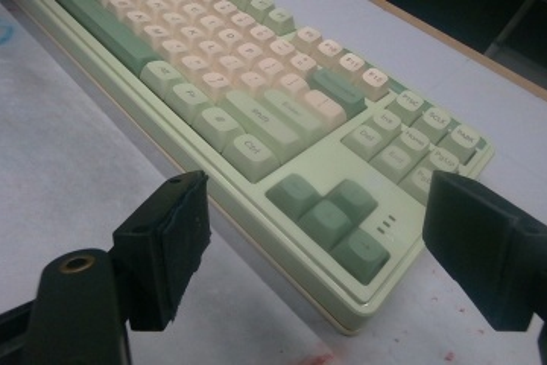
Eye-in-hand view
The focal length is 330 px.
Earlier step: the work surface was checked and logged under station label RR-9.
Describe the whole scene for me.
A keyboard with a pale green case and cream and green keycaps lies at an angle on a light surface with some reddish specks. Two dark gripper fingers reach in from the left and right near its closest corner. The area at the top right is dark.

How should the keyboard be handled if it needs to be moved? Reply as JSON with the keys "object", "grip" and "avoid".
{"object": "keyboard", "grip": "hold the outer case by its edges and keep it level", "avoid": "pressing on or pulling at the keycaps"}

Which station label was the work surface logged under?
The work surface was logged under station label RR-9.

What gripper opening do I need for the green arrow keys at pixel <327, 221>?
0.6 inches

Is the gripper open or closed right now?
It is open.

